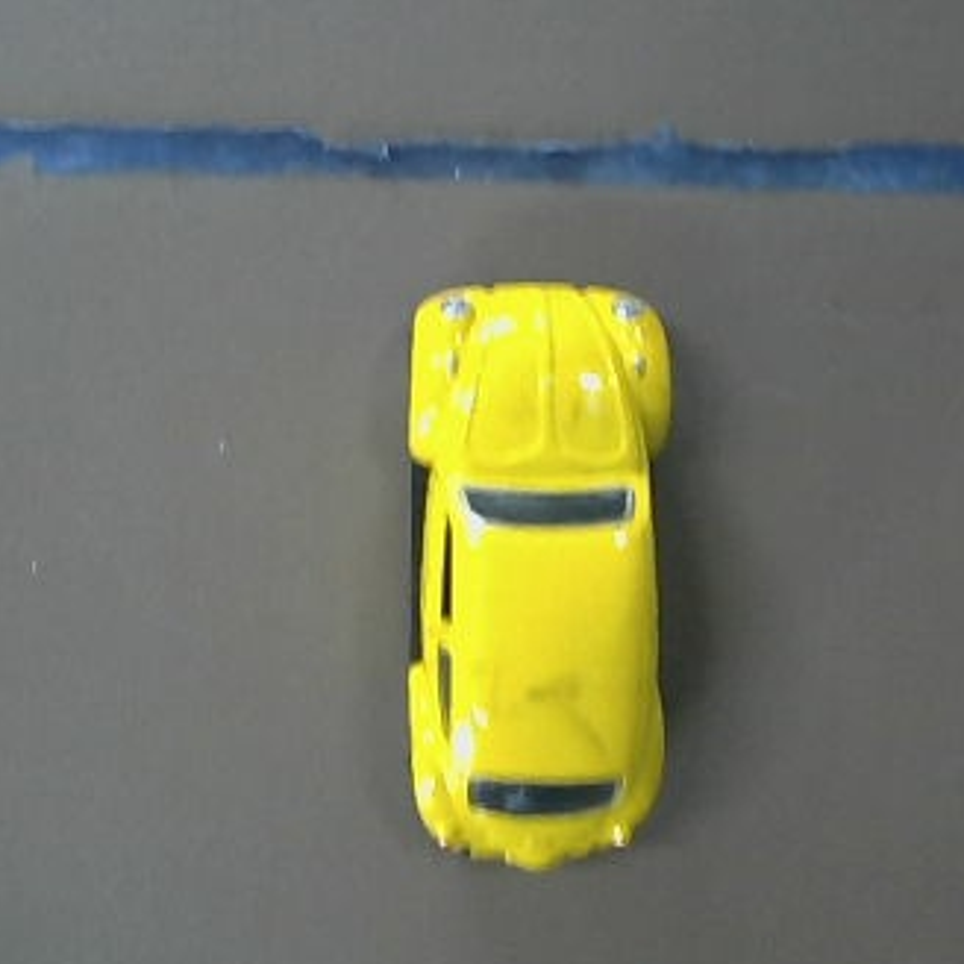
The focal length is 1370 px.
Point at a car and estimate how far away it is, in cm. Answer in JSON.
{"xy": [536, 380], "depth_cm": 24.1}
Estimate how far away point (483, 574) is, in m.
0.230
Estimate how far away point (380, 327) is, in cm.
26.6
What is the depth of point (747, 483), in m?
0.271
